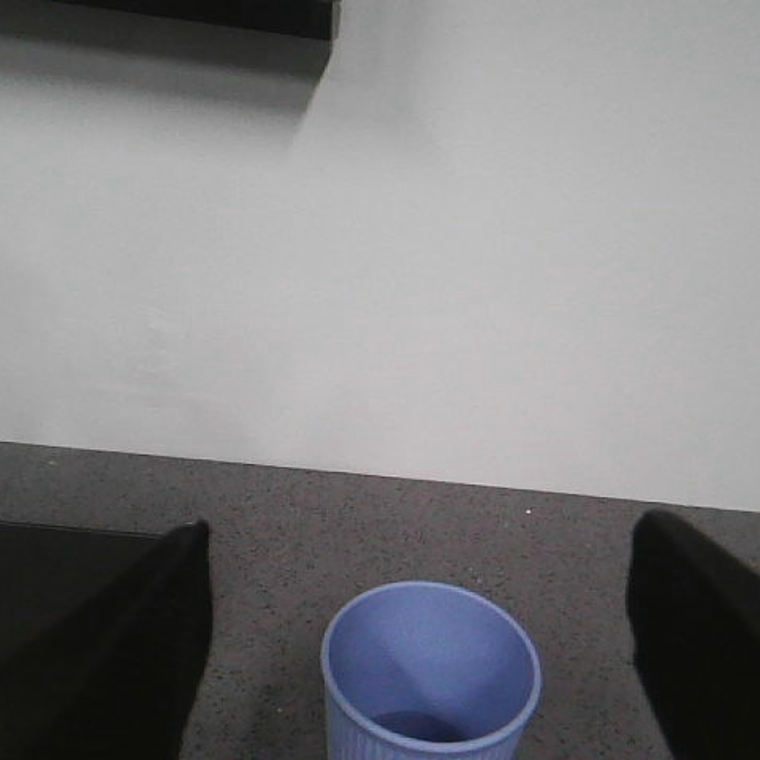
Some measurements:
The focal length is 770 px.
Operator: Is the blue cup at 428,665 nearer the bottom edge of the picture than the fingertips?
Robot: yes
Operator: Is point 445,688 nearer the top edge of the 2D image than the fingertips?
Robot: no
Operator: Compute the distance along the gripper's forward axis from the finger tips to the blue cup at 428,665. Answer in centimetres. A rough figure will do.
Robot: about 17 cm
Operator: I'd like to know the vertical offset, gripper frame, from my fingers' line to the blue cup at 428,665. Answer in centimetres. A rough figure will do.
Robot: down 17 cm
